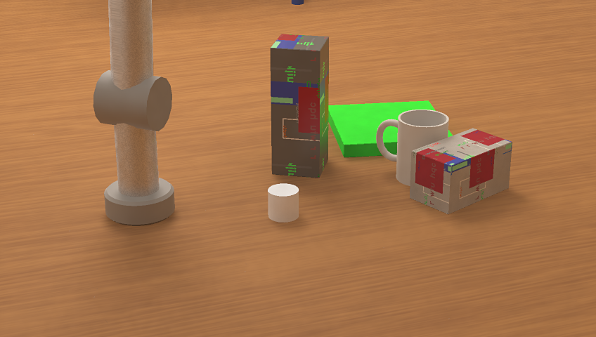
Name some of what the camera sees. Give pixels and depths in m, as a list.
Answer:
- box [460, 170]: 1.484 m

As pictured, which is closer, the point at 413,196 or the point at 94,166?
the point at 413,196

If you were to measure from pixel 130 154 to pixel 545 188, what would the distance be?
1.903 feet

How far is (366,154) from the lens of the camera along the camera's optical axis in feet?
5.515

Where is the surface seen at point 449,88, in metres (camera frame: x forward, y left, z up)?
(1.969, -0.267, 0.142)

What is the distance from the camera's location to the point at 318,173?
63.23 inches

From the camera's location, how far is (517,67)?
2077 millimetres

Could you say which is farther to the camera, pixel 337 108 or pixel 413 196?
pixel 337 108

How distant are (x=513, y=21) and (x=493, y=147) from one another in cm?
89.9

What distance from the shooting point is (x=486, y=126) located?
1798 millimetres

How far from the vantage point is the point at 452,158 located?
149.1cm

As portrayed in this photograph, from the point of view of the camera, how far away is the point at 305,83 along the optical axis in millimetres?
1556

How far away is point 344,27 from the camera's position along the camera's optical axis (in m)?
2.321

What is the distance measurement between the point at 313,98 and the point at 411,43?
69.9 cm

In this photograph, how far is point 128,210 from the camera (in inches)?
57.32

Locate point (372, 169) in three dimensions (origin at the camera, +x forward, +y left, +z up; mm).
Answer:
(1637, -110, -2)

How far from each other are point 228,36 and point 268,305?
108.2 cm

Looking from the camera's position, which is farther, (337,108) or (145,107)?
(337,108)
